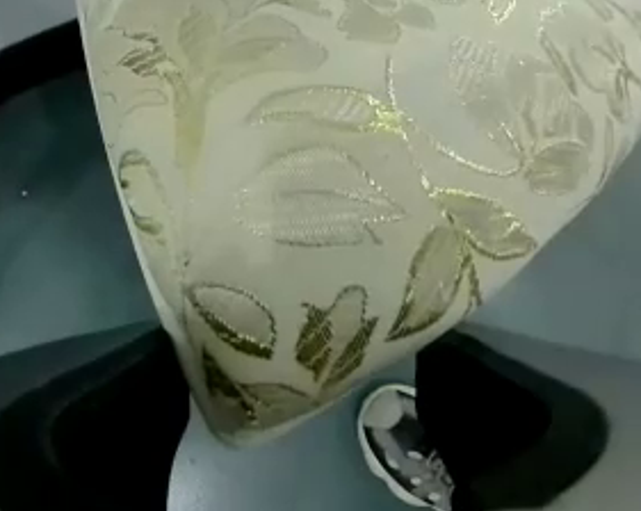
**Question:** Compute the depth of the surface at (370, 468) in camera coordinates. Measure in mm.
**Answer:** The camera is separated from the surface at (370, 468) by 426 millimetres.

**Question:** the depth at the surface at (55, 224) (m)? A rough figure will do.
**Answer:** The surface at (55, 224) lies at roughly 0.45 metres from the camera.

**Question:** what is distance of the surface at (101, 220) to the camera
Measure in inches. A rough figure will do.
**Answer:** The camera sees the surface at (101, 220) at a depth of 18 inches.

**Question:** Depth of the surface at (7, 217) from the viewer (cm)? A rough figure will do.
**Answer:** The surface at (7, 217) lies at roughly 43 centimetres from the camera.

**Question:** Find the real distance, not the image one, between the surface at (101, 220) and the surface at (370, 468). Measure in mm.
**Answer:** The distance separating the surface at (101, 220) and the surface at (370, 468) is roughly 500 millimetres.

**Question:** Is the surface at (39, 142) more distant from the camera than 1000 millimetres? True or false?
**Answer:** False

